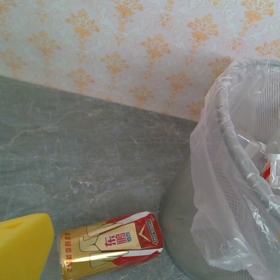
**Question:** How far does the hand need to go straight ahead to be even with the orange-gold bottle at (111, 245), in centimetres?
**Answer:** about 14.6cm

**Question:** In the wrist camera, up or down from the end effector centerline, how far is the orange-gold bottle at (111, 245), in centimetres?
**Answer:** 19.1cm down

**Question:** Ignoring left-right and up-down, how far ahead of the fingers along the tool axis is the bin at (236, 175), in centimetres?
**Answer:** about 7.8cm

**Question:** am I lined up on the bin at (236, 175) to within 4.1cm
**Answer:** nope

**Question:** Left/right offset of the orange-gold bottle at (111, 245) with respect to the end effector, in centimetres?
**Answer:** 7.4cm left

